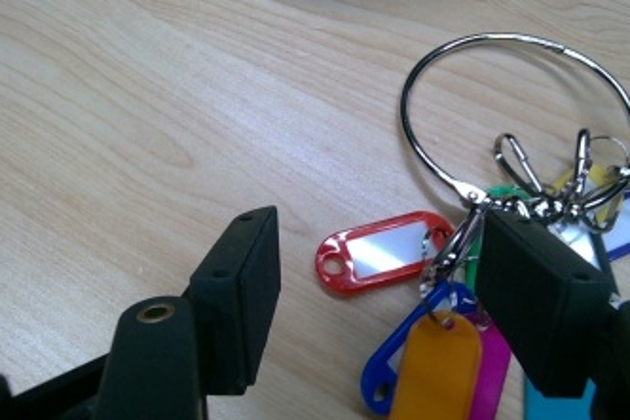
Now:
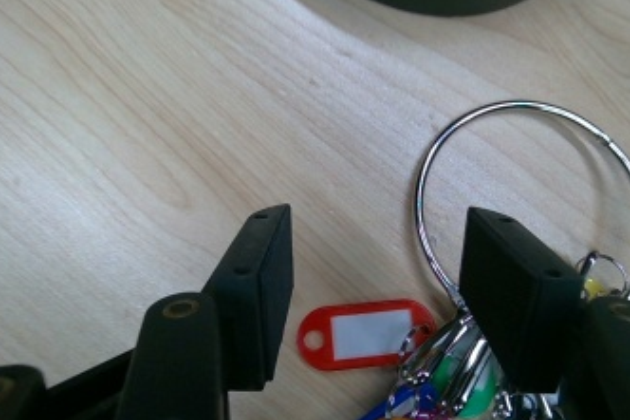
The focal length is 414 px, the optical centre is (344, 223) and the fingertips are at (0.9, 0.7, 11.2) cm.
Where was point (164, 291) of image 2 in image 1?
[177, 243]
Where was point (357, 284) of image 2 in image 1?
[365, 209]
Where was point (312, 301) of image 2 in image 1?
[323, 231]
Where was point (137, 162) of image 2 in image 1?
[142, 135]
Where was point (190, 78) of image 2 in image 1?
[184, 65]
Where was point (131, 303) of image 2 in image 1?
[145, 260]
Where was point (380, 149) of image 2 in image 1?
[362, 93]
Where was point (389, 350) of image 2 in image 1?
[410, 261]
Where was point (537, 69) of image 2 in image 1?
[482, 15]
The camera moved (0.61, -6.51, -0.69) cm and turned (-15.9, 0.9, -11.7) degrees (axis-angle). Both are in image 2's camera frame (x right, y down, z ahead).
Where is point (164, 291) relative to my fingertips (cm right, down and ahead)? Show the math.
In image 1: (177, 243)
Lens distortion: small
With the camera's turn undone = (177, 243) rotated by (15.9, -0.9, 11.7) degrees = (174, 90)
Parallax in y = 90 - 291 = -201 px
Pixels from centre = 90 - 223 = -133 px
Depth = (focal length · move down - pixels from centre · move ahead) / parallax = (414 · (-6.51) - (-133) · (-0.69)) / (-201) = (-2695.14 - 91.77) / (-201) = -2786.91 / (-201) = 13.9 cm
Right of the camera = (x - centre x) · depth / focal length = (164 - 344) · 13.9 / 414 = -6.0 cm
Down from the camera = (y - centre y) · depth / focal length = (291 - 223) · 13.9 / 414 = 2.3 cm
From the fingertips = (right, down, depth) - fingertips = (-6.0, 2.3, 13.9) - (0.9, 0.7, 11.2) = (-6.9, 1.6, 2.7) cm
Would closing now pinch that exact spot? no
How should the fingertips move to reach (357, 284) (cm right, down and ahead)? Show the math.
In image 1: (365, 209)
Lens distortion: small
With the camera's turn undone = (365, 209) rotated by (15.9, -0.9, 11.7) degrees = (374, 95)
Parallax in y = 95 - 284 = -189 px
Pixels from centre = 95 - 223 = -128 px
Depth = (focal length · move down - pixels from centre · move ahead) / parallax = (414 · (-6.51) - (-128) · (-0.69)) / (-189) = (-2695.14 - 88.32) / (-189) = -2783.46 / (-189) = 14.7 cm
Right of the camera = (x - centre x) · depth / focal length = (357 - 344) · 14.7 / 414 = 0.5 cm
Down from the camera = (y - centre y) · depth / focal length = (284 - 223) · 14.7 / 414 = 2.2 cm
From the fingertips = (right, down, depth) - fingertips = (0.5, 2.2, 14.7) - (0.9, 0.7, 11.2) = (-0.4, 1.5, 3.5) cm
Would closing now pinch that exact spot? no
